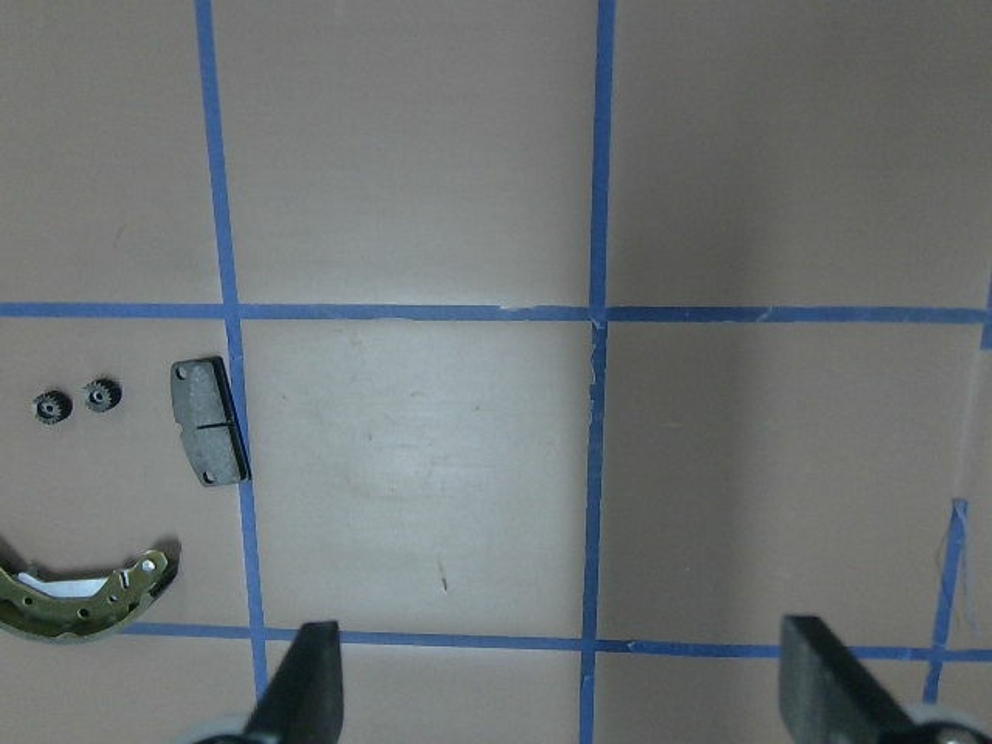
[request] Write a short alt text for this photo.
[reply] Overhead view of a few mechanical parts on a surface marked with a blue tape grid, with gripper fingers at the bottom.
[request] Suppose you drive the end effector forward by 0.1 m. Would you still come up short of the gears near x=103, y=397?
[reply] yes
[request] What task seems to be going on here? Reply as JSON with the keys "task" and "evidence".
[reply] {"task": "probably picking up or sorting mechanical parts", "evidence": "an open, empty gripper is above a taped grid with several loose parts on it"}
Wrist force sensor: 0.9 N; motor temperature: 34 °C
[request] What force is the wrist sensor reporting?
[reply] 0.9 N
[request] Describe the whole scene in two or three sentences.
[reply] The camera looks down on a plain, brownish-grey surface divided into a grid by strips of blue tape. A few metal-looking parts sit on the left side, while the rest of the grid is mostly empty. Two dark gripper fingers show at the bottom edge.
